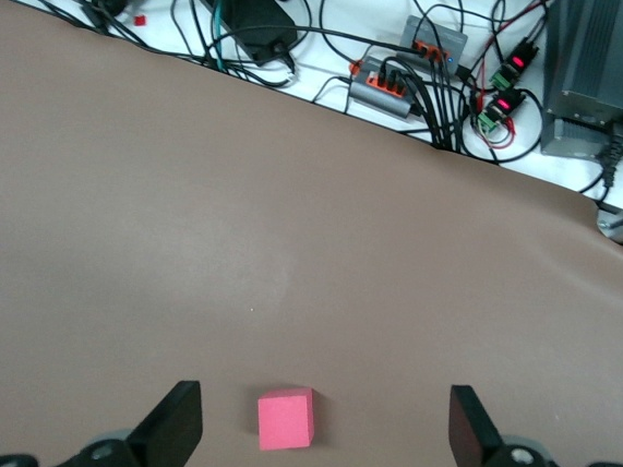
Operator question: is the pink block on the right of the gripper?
no
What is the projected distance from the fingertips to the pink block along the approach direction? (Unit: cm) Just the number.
32.8
